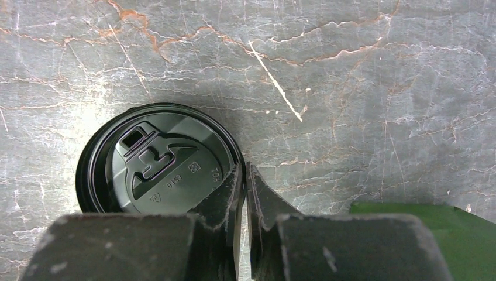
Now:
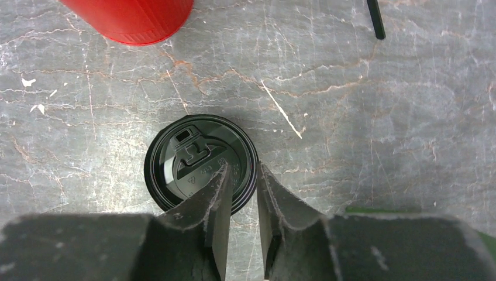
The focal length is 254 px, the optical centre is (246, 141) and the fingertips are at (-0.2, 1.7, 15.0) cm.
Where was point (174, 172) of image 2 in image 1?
[128, 191]
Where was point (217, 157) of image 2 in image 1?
[185, 162]
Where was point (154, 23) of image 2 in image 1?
out of view
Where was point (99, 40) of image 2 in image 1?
out of view
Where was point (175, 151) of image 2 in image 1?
[125, 161]
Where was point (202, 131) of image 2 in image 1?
[160, 128]
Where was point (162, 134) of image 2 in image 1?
[105, 131]
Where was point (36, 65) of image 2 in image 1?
out of view
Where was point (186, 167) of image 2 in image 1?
[143, 182]
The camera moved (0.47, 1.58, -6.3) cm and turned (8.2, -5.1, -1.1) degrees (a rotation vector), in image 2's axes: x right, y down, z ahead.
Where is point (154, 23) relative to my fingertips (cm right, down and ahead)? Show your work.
Match in image 1: out of view, so can't triangulate
Estimated depth ≈ 19.8 cm
Right of the camera ≈ -7.3 cm
Down from the camera ≈ -9.3 cm
From the fingertips = (right, down, depth) - fingertips = (-7.3, -9.3, 19.8) - (-0.2, 1.7, 15.0) = (-7.1, -11.0, 4.8) cm
Between the fingers? no
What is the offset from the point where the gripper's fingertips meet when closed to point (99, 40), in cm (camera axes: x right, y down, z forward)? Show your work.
Match in image 1: out of view, so can't triangulate
Estimated depth ≈ 22.7 cm
Right of the camera ≈ -13.4 cm
Down from the camera ≈ -9.2 cm
From the fingertips = (right, down, depth) - fingertips = (-13.4, -9.2, 22.7) - (-0.2, 1.7, 15.0) = (-13.2, -10.9, 7.7) cm
Between the fingers? no
